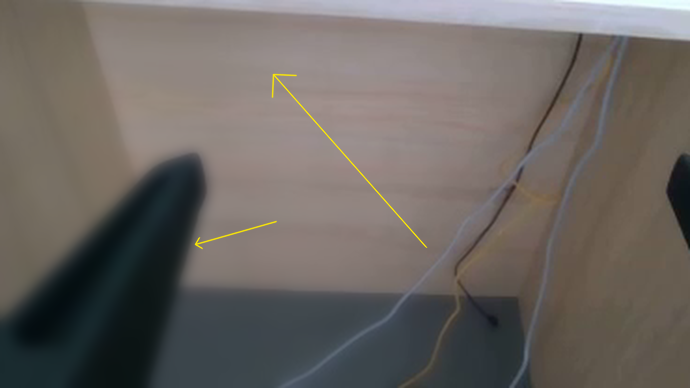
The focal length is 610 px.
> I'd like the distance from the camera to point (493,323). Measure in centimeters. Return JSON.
{"value_cm": 122.9}
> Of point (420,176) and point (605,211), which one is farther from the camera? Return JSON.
{"value": "point (420,176)"}
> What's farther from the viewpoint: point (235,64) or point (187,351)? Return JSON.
{"value": "point (187,351)"}
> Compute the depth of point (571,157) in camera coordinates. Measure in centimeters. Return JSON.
{"value_cm": 97.7}
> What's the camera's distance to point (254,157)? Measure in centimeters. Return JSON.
{"value_cm": 103.4}
